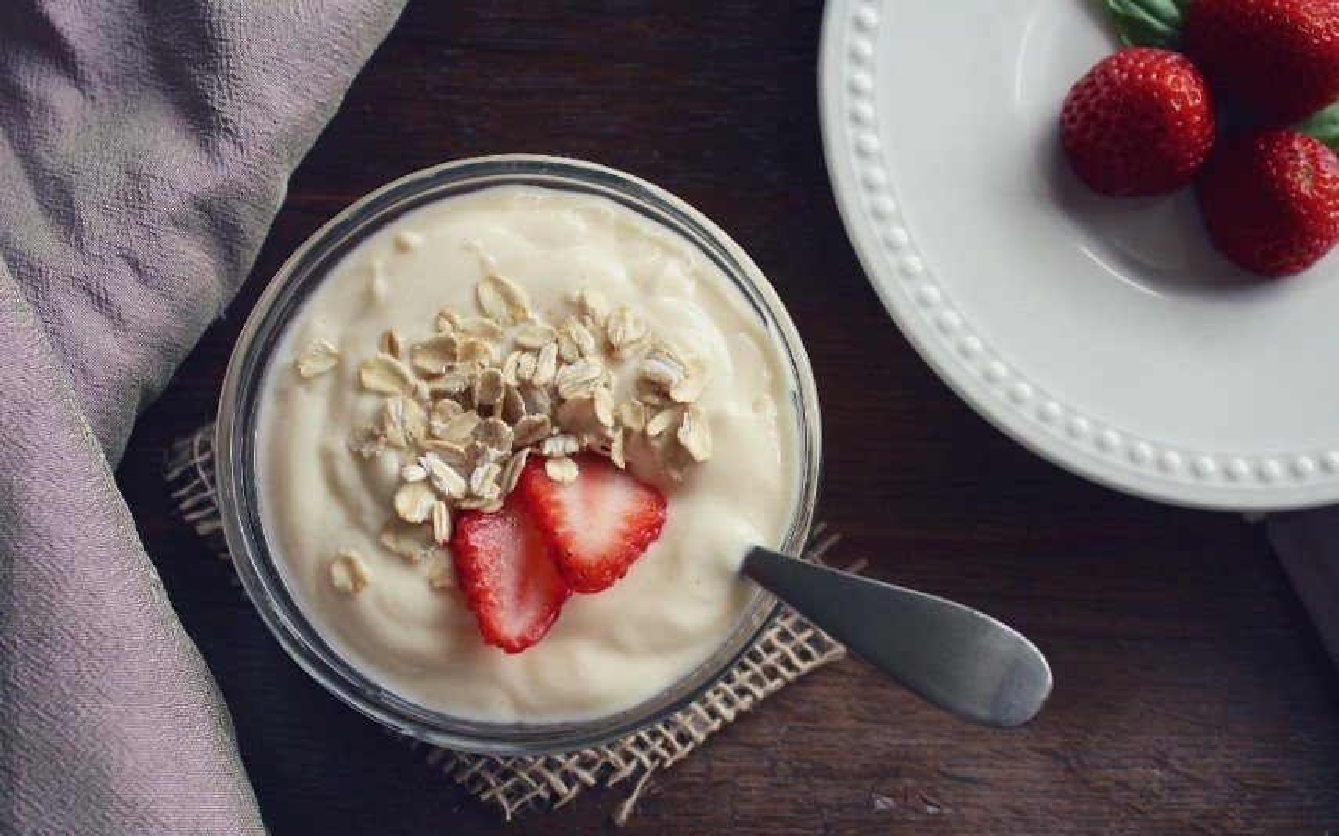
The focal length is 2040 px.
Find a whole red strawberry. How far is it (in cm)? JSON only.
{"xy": [1139, 122], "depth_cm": 44.0}
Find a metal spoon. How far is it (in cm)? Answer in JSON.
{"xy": [916, 639], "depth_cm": 38.3}
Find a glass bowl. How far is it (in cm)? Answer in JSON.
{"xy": [243, 446], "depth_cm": 42.7}
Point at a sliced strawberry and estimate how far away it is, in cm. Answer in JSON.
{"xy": [508, 576], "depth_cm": 40.4}
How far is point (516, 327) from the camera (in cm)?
41.3
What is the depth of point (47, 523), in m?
0.408
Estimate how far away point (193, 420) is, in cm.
46.6
